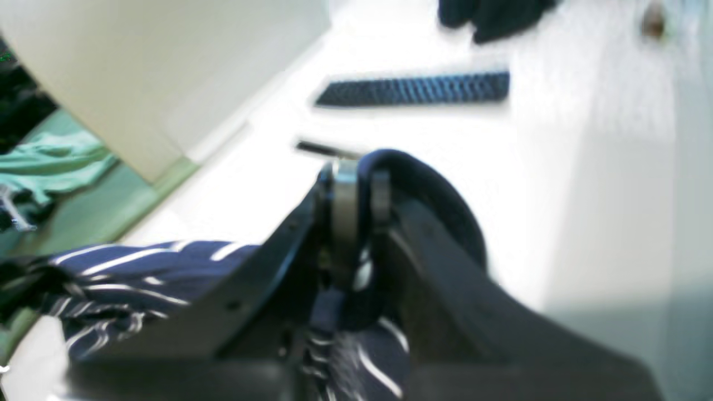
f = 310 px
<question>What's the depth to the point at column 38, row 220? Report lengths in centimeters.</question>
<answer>About 66.2 centimetres</answer>
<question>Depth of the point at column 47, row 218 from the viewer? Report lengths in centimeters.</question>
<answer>About 65.9 centimetres</answer>
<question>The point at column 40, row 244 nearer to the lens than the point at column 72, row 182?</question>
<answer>Yes</answer>
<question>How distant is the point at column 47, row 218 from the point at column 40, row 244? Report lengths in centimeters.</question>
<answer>About 7.6 centimetres</answer>
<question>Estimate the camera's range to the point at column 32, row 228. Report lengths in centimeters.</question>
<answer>About 64.6 centimetres</answer>
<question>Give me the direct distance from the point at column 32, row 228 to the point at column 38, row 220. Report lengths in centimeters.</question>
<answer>About 2.2 centimetres</answer>
